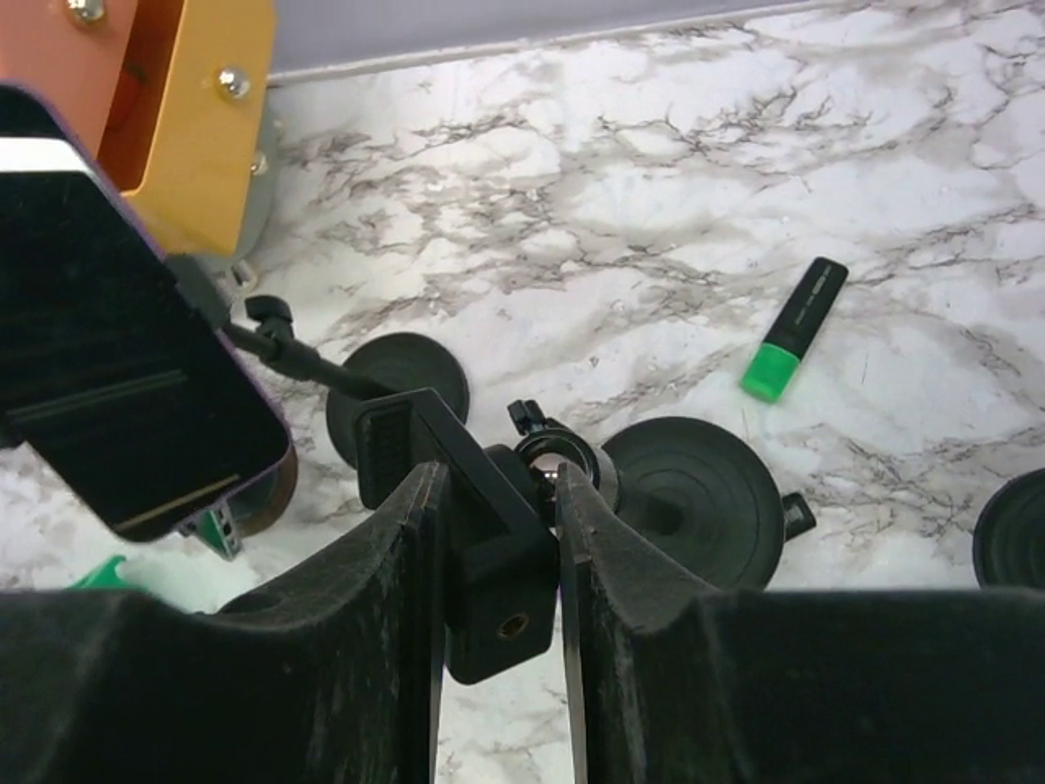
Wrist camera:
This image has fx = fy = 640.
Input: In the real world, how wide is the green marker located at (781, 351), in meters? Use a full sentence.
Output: The true width of the green marker located at (781, 351) is 0.026m.
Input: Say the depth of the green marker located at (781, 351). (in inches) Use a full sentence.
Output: From the lens, the green marker located at (781, 351) is about 16.2in away.
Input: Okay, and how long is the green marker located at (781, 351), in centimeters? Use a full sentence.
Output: The maximum extent of the green marker located at (781, 351) is roughly 10.7cm.
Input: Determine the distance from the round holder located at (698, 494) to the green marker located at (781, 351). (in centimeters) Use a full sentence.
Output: The estimated distance from the green marker located at (781, 351) to the round holder located at (698, 494) is 13.4cm.
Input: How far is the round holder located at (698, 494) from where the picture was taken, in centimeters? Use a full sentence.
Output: Relative to the camera, the round holder located at (698, 494) sits at a depth of 33.5cm.
